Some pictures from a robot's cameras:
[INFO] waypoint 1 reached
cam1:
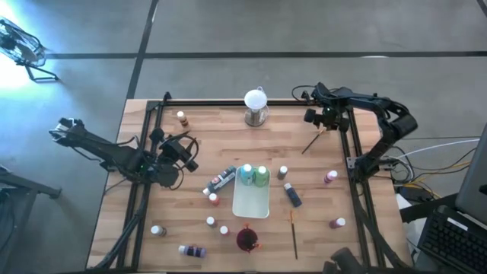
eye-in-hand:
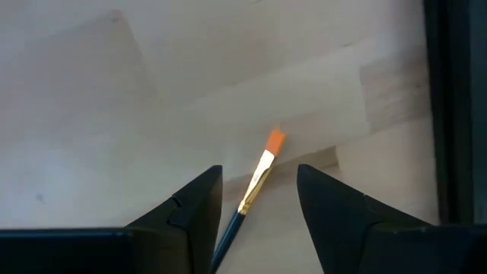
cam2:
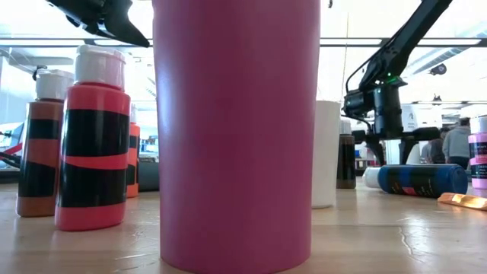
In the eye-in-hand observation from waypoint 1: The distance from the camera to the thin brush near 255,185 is 13 cm.
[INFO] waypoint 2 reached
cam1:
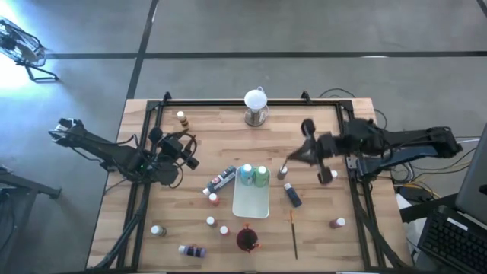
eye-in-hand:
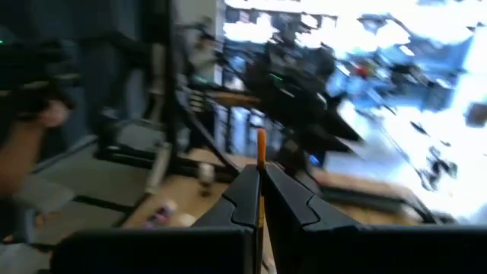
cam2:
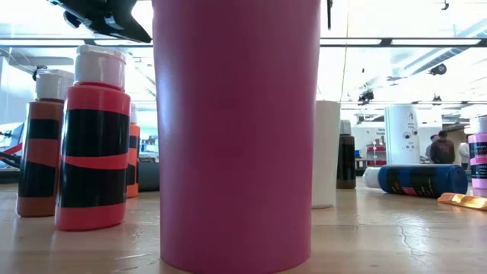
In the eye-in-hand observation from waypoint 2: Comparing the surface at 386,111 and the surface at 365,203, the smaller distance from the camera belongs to the surface at 365,203.
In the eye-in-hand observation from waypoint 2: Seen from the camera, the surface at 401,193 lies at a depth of 74 cm.
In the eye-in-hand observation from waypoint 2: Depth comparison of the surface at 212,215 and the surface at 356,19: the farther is the surface at 356,19.
